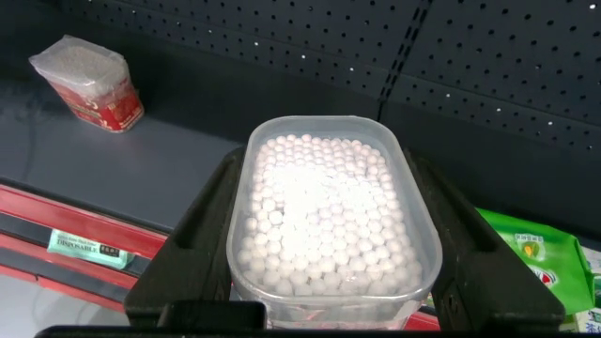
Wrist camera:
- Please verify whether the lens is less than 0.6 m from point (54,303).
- No
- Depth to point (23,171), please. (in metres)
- Roughly 0.351 m.
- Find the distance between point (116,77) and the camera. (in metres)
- Approximately 0.342 m.
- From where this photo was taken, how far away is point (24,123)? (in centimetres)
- Around 38.8 cm.
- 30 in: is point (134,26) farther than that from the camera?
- No
